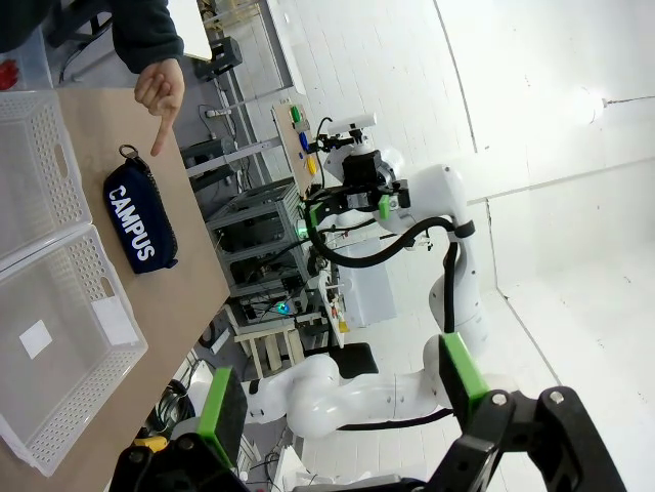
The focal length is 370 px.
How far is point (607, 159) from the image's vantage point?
3.64 m

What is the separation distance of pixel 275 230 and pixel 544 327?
10.063 ft

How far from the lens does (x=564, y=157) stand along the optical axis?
12.344 feet

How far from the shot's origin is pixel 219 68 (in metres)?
3.12

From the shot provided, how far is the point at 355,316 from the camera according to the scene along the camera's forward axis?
256.0cm

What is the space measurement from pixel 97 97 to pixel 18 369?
526mm

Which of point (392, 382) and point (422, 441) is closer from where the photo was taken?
point (392, 382)

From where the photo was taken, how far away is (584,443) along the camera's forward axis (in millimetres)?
69

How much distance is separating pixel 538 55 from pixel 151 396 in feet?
15.12

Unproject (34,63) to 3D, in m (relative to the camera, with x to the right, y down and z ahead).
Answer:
(-1.316, -0.843, 1.118)

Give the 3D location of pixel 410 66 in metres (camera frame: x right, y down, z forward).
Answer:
(0.907, -2.044, 3.687)

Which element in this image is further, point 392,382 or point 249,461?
point 249,461

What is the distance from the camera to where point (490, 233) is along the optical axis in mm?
4294

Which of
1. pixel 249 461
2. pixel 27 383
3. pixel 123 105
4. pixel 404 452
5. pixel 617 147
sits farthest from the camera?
pixel 617 147

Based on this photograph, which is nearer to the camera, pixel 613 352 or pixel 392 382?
pixel 392 382

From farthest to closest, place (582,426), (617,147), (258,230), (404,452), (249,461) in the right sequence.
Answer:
(617,147)
(404,452)
(258,230)
(249,461)
(582,426)

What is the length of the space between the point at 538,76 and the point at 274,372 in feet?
13.76

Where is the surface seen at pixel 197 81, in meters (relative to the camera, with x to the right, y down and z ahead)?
(-1.280, -1.655, 3.208)

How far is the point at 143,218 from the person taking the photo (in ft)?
2.02

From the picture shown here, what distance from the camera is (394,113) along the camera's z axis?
12.894ft

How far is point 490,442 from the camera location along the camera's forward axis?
77 millimetres

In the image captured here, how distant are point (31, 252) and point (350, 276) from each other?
2166mm

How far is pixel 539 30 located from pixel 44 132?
4.62 m
